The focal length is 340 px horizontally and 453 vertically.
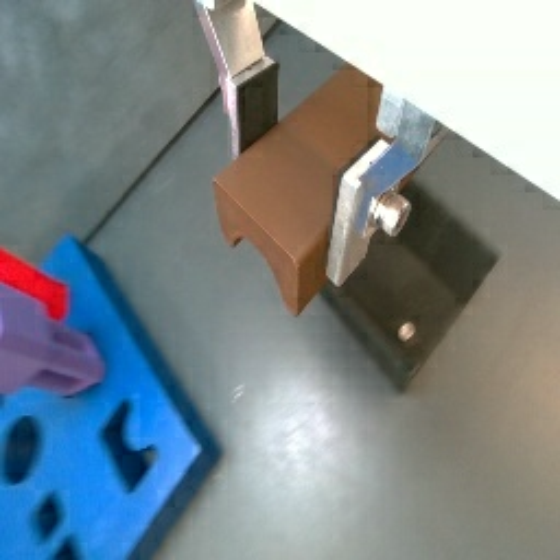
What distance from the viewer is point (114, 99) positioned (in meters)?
0.381

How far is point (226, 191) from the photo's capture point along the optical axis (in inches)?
5.55

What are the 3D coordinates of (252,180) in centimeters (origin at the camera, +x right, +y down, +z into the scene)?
(-0.9, -3.2, 14.2)

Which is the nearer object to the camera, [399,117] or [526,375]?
[399,117]

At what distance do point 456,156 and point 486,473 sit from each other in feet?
0.692

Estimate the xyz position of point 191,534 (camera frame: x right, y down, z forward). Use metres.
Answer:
(-0.070, 0.162, 0.291)

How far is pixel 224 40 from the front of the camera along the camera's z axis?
0.128 metres

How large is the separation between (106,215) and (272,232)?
34.1 centimetres

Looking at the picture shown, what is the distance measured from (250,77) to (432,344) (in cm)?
22.2

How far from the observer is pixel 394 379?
10.39 inches

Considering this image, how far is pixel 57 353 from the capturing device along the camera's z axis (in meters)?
0.251

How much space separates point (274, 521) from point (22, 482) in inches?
8.40

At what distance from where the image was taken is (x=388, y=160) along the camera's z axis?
107 mm

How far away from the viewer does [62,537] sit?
0.871 ft

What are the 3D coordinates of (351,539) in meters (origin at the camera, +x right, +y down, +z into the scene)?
(0.060, 0.148, 0.262)

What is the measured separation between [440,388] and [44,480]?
1.085ft

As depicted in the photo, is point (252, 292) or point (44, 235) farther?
point (44, 235)

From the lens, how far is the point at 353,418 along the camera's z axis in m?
0.285

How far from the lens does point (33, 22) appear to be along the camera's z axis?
1.135 feet

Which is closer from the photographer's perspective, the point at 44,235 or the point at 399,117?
the point at 399,117

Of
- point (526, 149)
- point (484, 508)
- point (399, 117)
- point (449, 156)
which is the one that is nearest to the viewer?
point (526, 149)

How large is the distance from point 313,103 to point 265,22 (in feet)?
1.015

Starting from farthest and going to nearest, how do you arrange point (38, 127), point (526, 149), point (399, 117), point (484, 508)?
point (38, 127)
point (484, 508)
point (399, 117)
point (526, 149)
